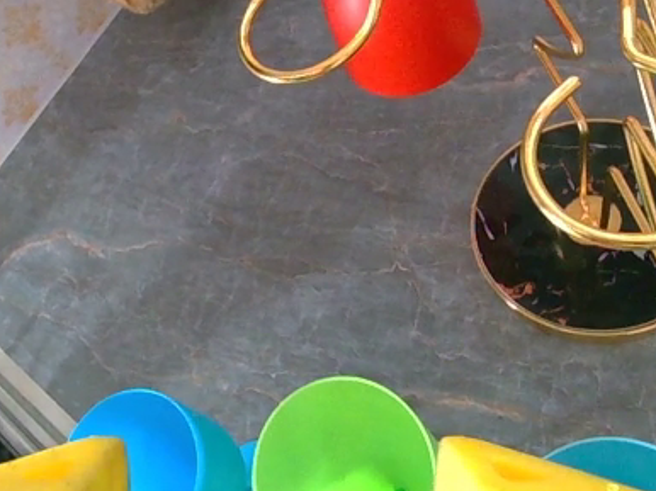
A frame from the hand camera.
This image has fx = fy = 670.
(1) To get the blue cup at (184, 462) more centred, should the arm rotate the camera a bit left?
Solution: yes
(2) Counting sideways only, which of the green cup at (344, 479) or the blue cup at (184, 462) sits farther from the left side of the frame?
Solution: the green cup
